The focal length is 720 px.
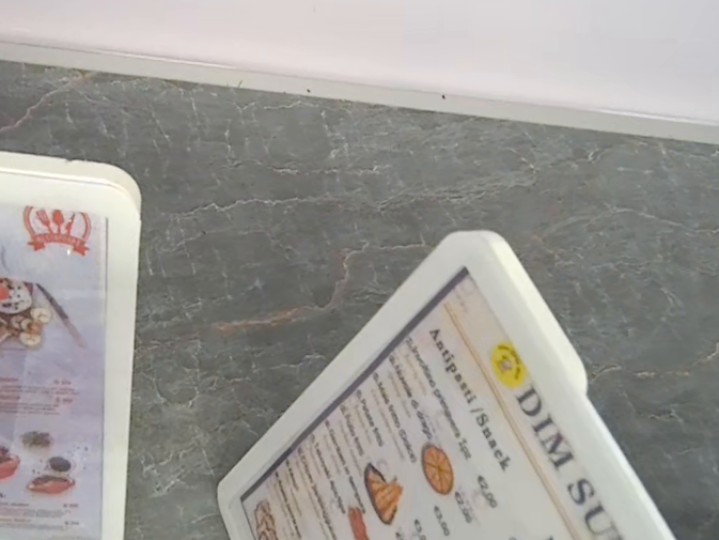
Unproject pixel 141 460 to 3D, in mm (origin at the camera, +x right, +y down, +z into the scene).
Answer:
(-120, 97, 381)

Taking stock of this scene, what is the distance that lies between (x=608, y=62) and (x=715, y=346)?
8.85 inches

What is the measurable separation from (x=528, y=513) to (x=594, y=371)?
29.9 cm

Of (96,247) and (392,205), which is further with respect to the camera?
(392,205)

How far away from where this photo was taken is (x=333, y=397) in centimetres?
28.6

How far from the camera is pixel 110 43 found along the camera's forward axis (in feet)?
1.745

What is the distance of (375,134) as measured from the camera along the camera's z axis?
55.6 cm

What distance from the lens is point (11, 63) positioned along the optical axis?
19.33 inches

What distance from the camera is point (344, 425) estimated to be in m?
0.284

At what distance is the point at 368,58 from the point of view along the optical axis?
58.1 centimetres

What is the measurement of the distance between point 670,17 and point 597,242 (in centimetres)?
17.7

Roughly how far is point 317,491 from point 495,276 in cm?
12.8

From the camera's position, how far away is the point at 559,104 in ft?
2.119

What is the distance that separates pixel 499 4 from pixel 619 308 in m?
0.226

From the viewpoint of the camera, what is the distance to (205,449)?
1.294 ft

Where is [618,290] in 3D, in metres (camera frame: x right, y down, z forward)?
(0.175, 0.013, 0.544)

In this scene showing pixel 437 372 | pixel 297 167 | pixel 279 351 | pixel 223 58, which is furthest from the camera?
pixel 223 58

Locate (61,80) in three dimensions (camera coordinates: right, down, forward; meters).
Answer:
(-0.218, -0.130, 0.495)

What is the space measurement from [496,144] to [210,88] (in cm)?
22.6

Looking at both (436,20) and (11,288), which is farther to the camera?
(436,20)

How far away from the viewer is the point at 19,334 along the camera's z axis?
0.239 metres

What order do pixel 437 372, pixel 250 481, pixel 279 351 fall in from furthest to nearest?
pixel 279 351 > pixel 250 481 > pixel 437 372

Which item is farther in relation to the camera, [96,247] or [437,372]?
[437,372]
